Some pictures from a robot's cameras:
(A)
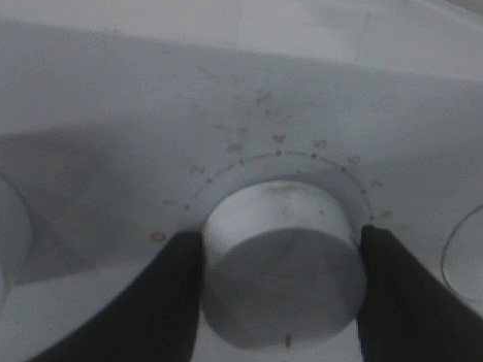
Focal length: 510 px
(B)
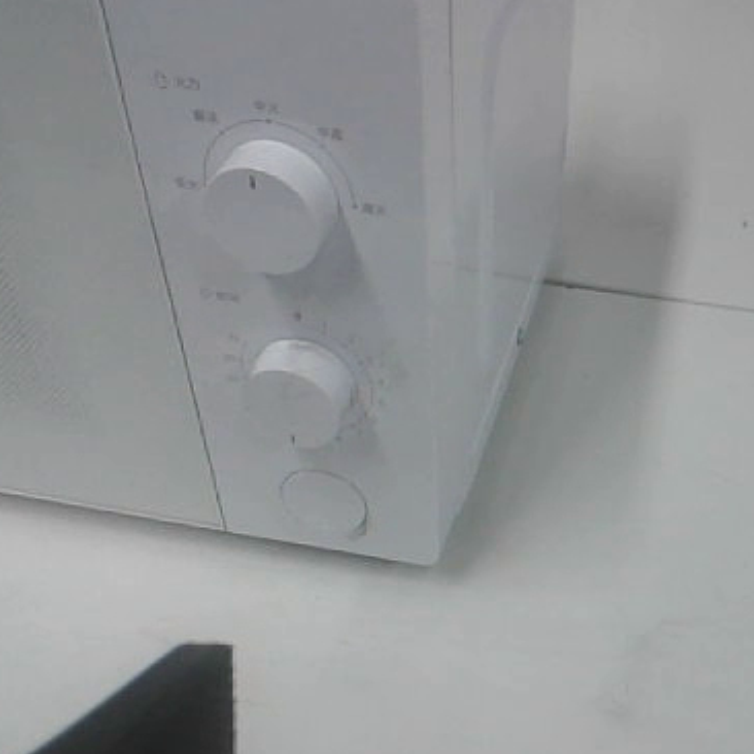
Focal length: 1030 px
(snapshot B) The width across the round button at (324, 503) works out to 3.4 cm.
